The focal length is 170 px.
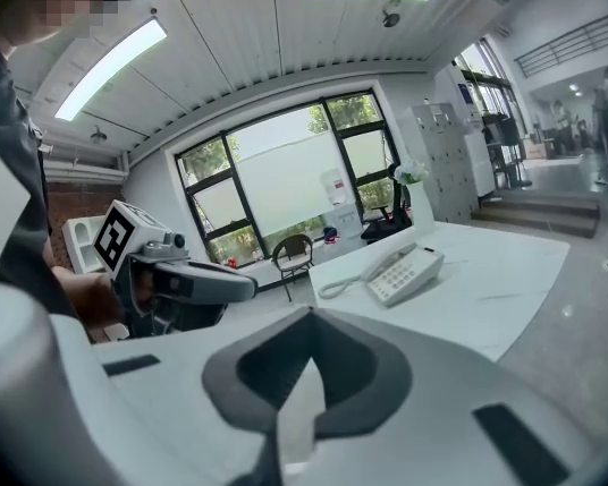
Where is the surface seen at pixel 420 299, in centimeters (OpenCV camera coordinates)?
(28.1, 14.5, 36.2)

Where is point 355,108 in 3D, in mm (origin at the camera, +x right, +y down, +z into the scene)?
(851, -2281, 2312)

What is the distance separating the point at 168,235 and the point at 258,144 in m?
2.79

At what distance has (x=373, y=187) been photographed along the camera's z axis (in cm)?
262.8

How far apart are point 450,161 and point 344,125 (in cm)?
176.3

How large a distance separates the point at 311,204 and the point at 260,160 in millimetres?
1076

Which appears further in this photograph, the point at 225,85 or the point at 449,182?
the point at 449,182

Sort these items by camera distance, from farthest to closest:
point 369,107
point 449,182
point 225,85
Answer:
point 369,107, point 449,182, point 225,85

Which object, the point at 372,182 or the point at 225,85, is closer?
the point at 225,85

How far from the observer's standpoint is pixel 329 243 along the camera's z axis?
2.15 metres

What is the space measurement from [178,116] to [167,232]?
2964 millimetres

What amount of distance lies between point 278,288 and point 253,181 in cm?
170.1

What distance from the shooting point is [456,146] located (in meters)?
1.74

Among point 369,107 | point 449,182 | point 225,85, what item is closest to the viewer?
point 225,85

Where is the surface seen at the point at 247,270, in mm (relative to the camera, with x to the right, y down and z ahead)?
(-878, 432, 2646)

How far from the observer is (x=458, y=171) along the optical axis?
1.82 metres

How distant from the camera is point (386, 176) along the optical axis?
258.2 centimetres

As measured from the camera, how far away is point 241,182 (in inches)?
99.55

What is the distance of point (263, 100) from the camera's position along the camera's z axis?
198.0 cm

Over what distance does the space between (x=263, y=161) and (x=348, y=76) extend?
6.322 ft

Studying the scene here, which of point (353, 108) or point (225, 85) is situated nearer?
point (225, 85)

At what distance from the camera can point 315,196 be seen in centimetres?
263.1

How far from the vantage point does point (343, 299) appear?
1.661 feet
